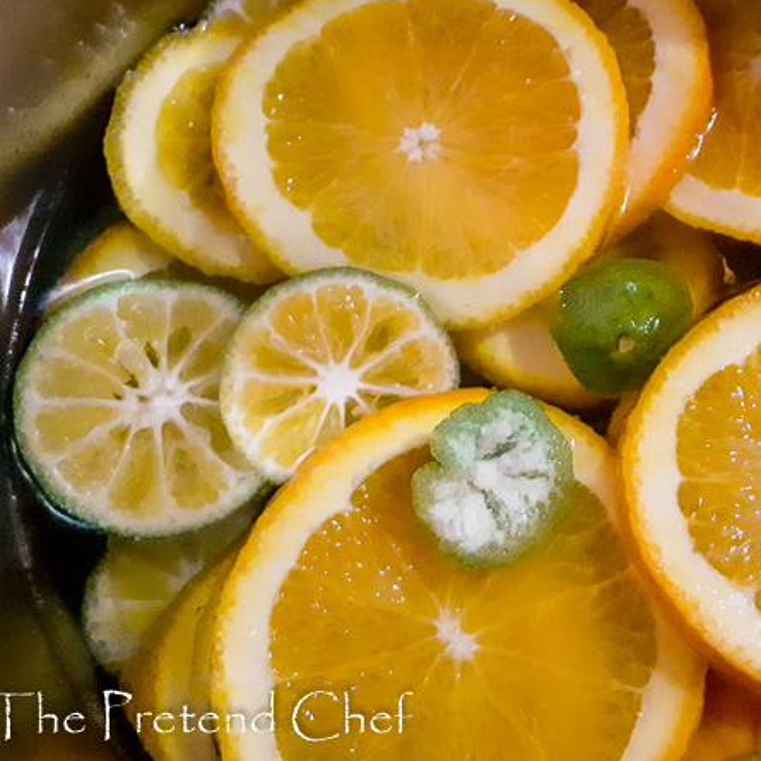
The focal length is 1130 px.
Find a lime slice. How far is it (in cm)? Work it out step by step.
Location: (134, 409)
Edge pixels: (117, 286), (147, 532)
Apparent size = sqrt((147 - 117)^2 + (532 - 286)^2) = 248 px
Physical size ≈ 4.4 cm
Distance from the camera = focal length * physical size / apparent size = 1130 * 4.4 / 248 = 20.0 cm
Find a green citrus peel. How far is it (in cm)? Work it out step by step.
Location: (493, 479)
Edge pixels: (457, 560), (530, 397)
Apparent size = sqrt((530 - 457)^2 + (560 - 397)^2) = 179 px
Physical size ≈ 2.8 cm
Distance from the camera = focal length * physical size / apparent size = 1130 * 2.8 / 179 = 17.7 cm
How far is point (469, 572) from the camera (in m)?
0.183
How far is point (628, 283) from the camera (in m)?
0.190
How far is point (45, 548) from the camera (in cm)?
21.4
